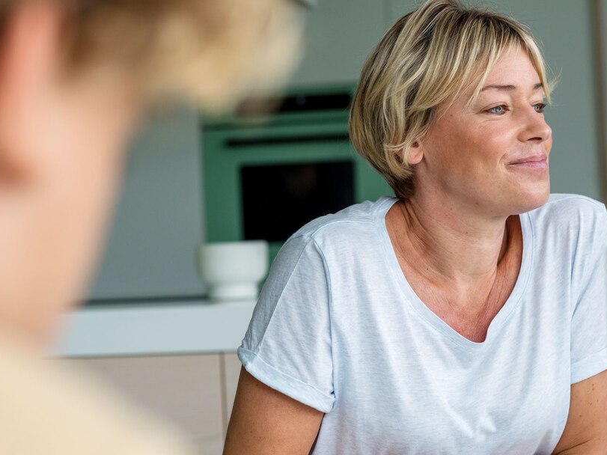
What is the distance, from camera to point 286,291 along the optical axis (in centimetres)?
134

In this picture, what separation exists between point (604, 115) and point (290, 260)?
2.30 meters

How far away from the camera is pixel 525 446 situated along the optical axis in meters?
1.36

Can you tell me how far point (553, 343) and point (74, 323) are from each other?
1555 mm

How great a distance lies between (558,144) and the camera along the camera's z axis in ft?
11.0

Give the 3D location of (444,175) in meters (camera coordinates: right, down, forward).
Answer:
(0.23, -0.08, 1.46)

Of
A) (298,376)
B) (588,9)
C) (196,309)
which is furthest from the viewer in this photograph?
(588,9)

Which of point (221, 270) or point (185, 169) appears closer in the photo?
point (221, 270)

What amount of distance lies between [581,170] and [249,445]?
8.03ft

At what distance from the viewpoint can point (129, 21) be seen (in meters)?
0.28

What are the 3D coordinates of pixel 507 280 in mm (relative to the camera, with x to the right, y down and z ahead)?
(327, 85, 1448)

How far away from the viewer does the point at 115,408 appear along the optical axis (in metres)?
0.23

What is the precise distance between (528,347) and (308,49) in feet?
7.61

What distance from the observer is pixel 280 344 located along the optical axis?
1.32 metres

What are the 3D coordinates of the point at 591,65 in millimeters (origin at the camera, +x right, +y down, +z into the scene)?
(1069, -601, 3355)

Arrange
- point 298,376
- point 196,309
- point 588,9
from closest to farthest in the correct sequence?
point 298,376 < point 196,309 < point 588,9

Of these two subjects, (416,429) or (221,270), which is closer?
(416,429)

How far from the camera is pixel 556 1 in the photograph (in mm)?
3366

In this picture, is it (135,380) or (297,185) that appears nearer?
(135,380)

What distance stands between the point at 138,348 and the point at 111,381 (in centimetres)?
13

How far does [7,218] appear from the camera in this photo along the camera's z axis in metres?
0.27

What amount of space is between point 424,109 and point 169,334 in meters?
1.32

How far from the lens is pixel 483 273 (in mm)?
1449
